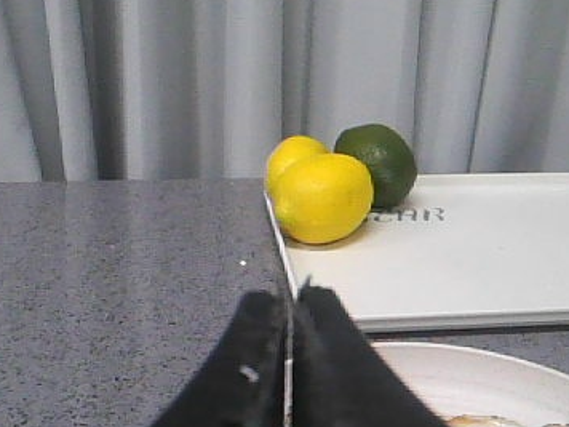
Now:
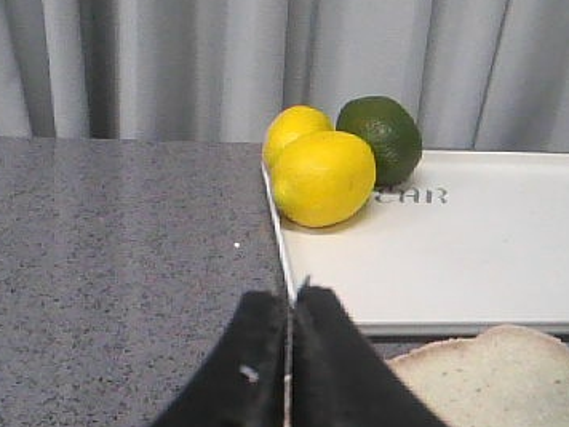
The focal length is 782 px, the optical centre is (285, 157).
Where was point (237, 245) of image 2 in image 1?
[243, 263]
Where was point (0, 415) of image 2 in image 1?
[23, 411]
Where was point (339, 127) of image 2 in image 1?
[336, 151]
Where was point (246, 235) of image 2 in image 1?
[252, 255]
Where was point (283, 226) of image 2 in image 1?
[287, 244]
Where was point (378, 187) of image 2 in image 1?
[376, 208]
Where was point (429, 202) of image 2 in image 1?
[426, 220]
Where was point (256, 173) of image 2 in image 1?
[259, 203]
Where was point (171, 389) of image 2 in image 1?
[185, 386]
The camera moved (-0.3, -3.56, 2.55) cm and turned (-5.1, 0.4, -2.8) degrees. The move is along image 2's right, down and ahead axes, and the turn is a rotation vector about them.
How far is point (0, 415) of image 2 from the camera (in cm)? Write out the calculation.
In image 1: (23, 411)
Lens distortion: small
Corrected for the turn = (23, 411) rotated by (5.1, -0.4, 2.8) degrees = (13, 324)
Shift in y = 324 - 415 = -91 px
Pixels from centre = 324 - 157 = 167 px
Depth = (focal length * move down - pixels from centre * move ahead) / shift = (782 * (-3.56) - 167 * 2.55) / (-91) = (-2783.92 - 425.85) / (-91) = -3209.77 / (-91) = 35.3 cm
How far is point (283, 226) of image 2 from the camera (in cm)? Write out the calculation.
In image 1: (287, 244)
Lens distortion: small
Corrected for the turn = (287, 244) rotated by (5.1, -0.4, 2.8) degrees = (279, 174)
Shift in y = 174 - 226 = -52 px
Pixels from centre = 174 - 157 = 17 px
Depth = (focal length * move down - pixels from centre * move ahead) / shift = (782 * (-3.56) - 17 * 2.55) / (-52) = (-2783.92 - 43.35) / (-52) = -2827.27 / (-52) = 54.4 cm
